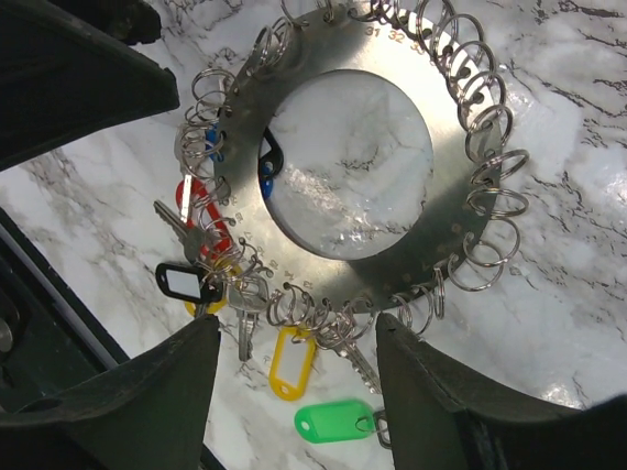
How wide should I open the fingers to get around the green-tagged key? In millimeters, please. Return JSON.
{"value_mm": 23}
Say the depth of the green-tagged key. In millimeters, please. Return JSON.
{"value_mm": 233}
